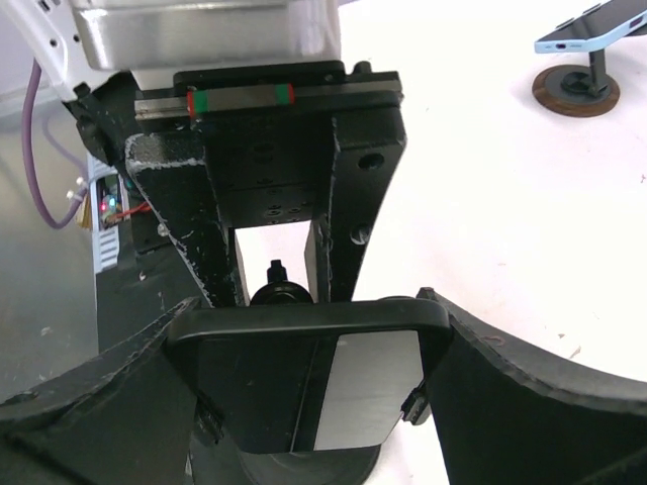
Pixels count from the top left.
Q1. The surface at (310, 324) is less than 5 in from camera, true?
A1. yes

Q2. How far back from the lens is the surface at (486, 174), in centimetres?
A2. Estimated at 46.8 cm.

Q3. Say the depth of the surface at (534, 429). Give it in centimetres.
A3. 7.0 cm, roughly.

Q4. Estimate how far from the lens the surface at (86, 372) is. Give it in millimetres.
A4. The camera is 84 mm from the surface at (86, 372).

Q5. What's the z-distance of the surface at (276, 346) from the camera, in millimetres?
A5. The depth is 106 mm.

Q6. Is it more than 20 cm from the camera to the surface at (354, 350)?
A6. no

